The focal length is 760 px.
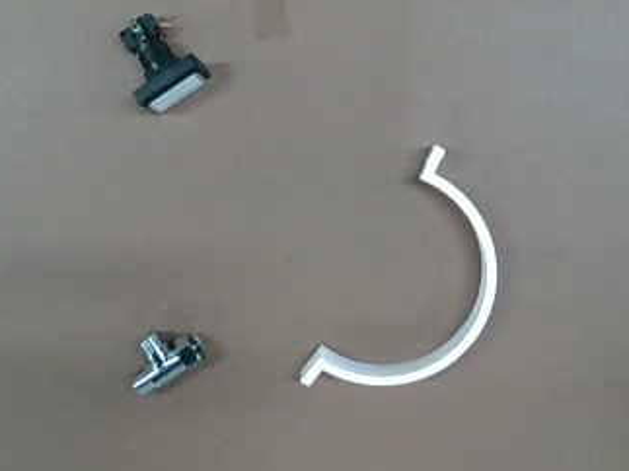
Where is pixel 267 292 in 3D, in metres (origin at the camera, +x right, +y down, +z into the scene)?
(-0.034, 0.042, 0.552)

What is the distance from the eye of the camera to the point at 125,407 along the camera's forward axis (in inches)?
22.41

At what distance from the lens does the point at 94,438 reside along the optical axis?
0.574 metres

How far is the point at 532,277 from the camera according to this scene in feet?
1.776

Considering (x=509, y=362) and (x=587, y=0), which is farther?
(x=509, y=362)

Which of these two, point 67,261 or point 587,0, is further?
point 67,261

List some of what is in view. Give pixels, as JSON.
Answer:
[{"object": "white half-ring", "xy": [487, 277]}]

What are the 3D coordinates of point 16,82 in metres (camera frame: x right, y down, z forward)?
(-0.216, -0.111, 0.541)

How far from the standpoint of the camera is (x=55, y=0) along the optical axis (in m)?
0.532

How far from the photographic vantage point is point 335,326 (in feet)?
1.813

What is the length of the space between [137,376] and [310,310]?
5.56 inches

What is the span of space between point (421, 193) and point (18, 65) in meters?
0.304

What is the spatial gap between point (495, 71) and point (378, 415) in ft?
0.858

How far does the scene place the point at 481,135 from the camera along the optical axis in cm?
53.0

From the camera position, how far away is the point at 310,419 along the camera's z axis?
0.563 m

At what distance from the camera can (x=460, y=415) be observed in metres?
0.557

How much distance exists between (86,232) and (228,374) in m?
0.149
